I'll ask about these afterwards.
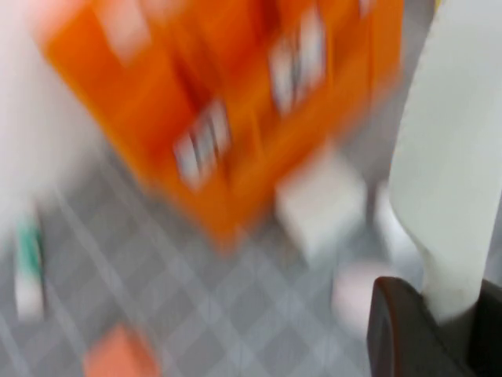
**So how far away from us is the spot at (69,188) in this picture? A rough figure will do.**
Estimated at 49 cm.

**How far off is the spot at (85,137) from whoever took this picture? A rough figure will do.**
Maybe 48 cm.

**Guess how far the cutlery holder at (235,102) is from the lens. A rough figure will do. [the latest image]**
Estimated at 34 cm.

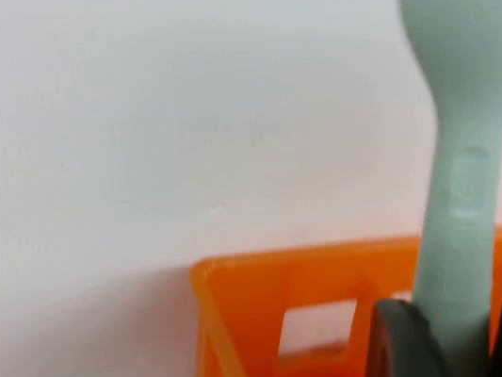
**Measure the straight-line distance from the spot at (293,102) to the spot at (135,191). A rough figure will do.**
Roughly 9 cm.

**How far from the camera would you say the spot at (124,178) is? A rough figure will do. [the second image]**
I'd say 27 cm.

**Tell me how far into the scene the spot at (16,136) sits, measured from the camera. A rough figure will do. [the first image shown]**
It's roughly 43 cm from the lens.

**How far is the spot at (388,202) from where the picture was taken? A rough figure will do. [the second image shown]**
Maybe 33 cm.

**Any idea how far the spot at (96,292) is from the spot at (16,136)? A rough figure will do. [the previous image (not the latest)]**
I'd say 16 cm.

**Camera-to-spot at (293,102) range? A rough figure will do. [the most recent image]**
The camera is 28 cm from the spot at (293,102).

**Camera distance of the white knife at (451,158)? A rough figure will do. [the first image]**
Approximately 9 cm.

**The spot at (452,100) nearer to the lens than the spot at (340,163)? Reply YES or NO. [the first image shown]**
YES.

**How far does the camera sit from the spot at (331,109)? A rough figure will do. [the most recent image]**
Estimated at 29 cm.

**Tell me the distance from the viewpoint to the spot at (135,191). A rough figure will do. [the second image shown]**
I'd estimate 27 cm.

